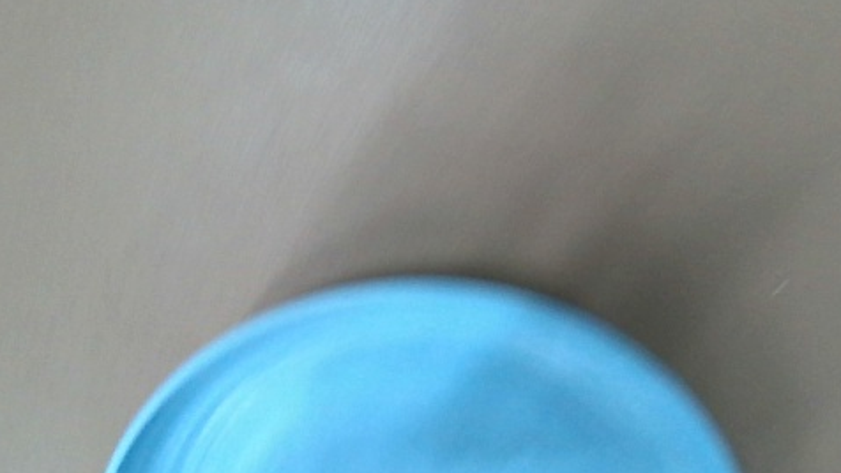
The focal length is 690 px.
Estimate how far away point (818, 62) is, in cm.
18.7
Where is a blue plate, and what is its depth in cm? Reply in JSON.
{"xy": [398, 403], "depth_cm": 20.6}
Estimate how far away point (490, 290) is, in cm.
20.2
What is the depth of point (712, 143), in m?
0.192
